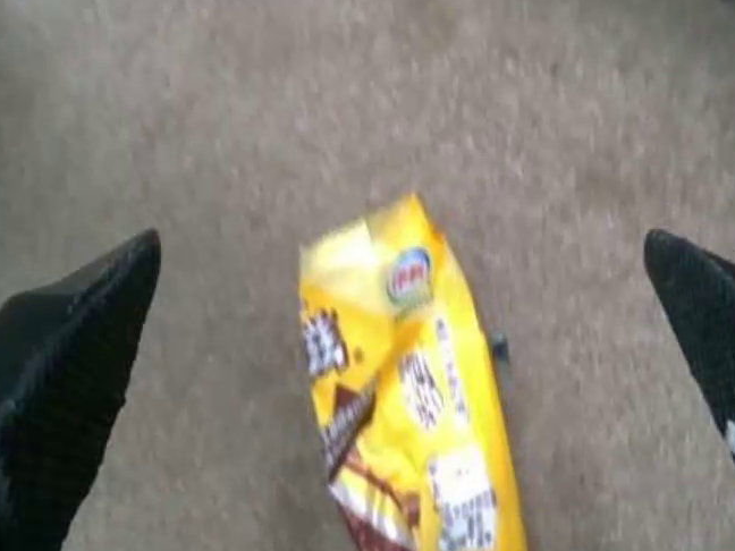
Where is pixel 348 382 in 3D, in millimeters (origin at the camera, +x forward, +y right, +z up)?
(222, -7, -32)

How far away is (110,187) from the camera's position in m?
0.266

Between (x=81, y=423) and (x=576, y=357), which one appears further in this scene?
(x=576, y=357)

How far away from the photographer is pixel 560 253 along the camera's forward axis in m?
0.251

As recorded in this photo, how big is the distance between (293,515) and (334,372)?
2.09 inches

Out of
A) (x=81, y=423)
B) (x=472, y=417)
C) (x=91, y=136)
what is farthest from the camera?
(x=91, y=136)

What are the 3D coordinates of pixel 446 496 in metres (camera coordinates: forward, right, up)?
(0.216, 0.030, -0.063)

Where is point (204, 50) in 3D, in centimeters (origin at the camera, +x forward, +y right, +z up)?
(27.8, -8.3, 8.7)

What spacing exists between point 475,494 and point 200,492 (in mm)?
117

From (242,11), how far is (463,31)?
113mm

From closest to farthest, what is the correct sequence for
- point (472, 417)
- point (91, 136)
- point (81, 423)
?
point (81, 423) → point (472, 417) → point (91, 136)

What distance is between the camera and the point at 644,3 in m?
0.271

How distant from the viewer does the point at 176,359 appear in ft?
0.823

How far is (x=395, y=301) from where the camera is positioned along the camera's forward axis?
8.76 inches

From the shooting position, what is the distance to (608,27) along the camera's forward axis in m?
0.269

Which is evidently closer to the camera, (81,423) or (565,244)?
(81,423)

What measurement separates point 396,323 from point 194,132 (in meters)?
0.127

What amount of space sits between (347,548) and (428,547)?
39 mm

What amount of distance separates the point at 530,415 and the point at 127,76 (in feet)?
0.757

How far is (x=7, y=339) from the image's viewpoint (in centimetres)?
8.1

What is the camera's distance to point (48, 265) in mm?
262

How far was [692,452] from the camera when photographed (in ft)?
0.768
